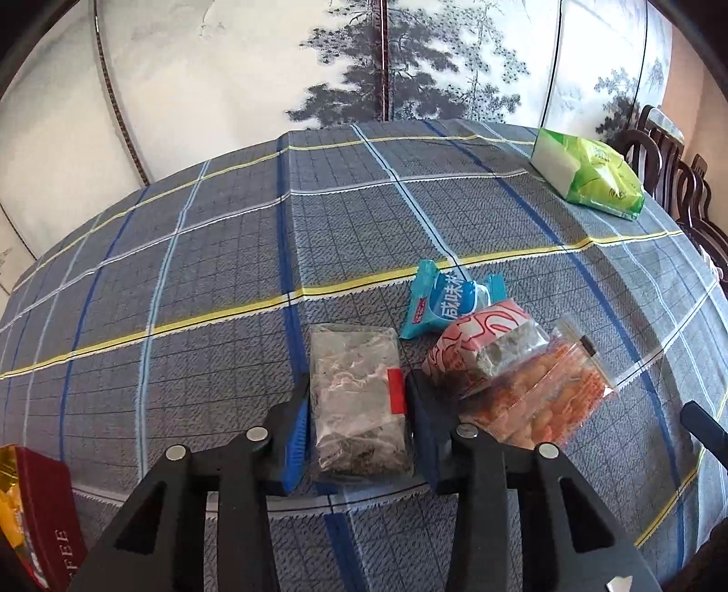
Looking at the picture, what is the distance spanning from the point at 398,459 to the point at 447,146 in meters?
0.330

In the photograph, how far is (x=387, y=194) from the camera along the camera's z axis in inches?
8.68

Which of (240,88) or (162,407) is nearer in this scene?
(162,407)

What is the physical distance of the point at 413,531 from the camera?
0.090 metres

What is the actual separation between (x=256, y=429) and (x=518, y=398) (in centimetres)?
10.4

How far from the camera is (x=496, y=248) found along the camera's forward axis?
18.0 cm

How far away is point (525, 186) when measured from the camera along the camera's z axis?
0.751 feet

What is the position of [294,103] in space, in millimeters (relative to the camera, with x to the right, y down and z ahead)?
(-123, -372, 394)

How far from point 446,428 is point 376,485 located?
0.158 ft

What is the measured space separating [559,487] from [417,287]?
4.61 inches

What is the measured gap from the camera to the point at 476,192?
22.4cm

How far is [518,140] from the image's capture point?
1.050 ft

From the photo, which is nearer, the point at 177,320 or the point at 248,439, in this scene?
the point at 248,439

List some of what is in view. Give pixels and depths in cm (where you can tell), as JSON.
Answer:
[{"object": "teal packet", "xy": [448, 298], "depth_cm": 13.0}, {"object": "plaid tablecloth", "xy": [181, 273], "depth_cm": 18.2}, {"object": "red coffee bag", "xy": [41, 514]}, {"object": "orange snack bag", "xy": [541, 396], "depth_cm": 10.2}, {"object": "pink-and-white packet", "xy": [473, 337], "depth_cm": 8.7}, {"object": "green tissue pack", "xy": [591, 173]}]

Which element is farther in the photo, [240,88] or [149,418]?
[240,88]

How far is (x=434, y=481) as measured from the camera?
67 millimetres

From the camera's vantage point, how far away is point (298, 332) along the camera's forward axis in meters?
0.148

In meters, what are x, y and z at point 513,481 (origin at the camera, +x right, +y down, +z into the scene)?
(0.044, 0.050, 0.062)
